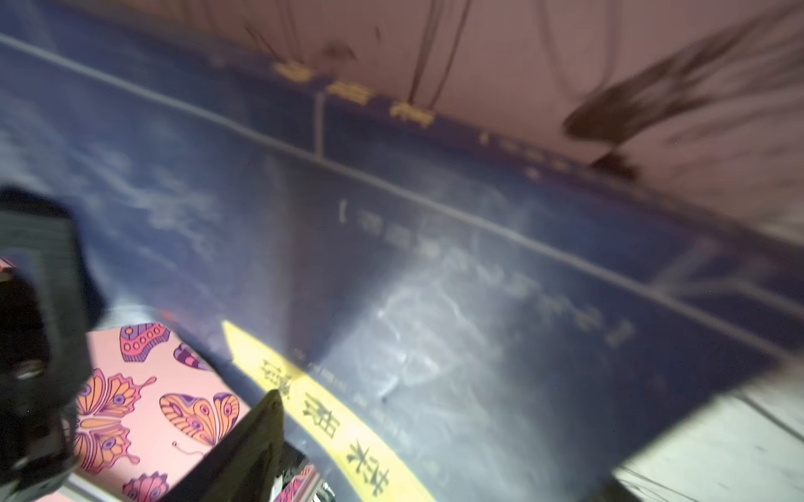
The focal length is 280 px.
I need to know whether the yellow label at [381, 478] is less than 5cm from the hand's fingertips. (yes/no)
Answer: Yes.
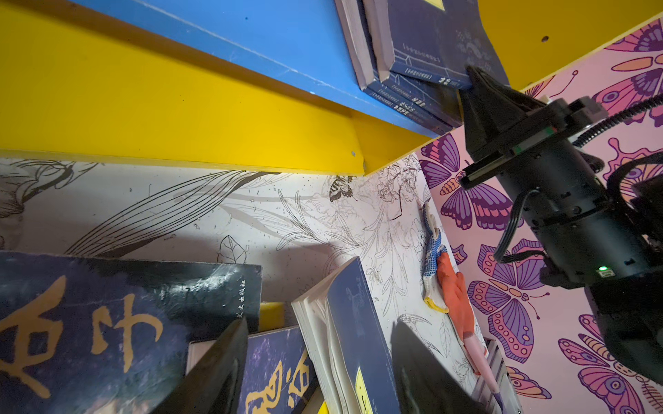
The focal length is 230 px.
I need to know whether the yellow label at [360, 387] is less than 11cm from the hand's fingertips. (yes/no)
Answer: No.
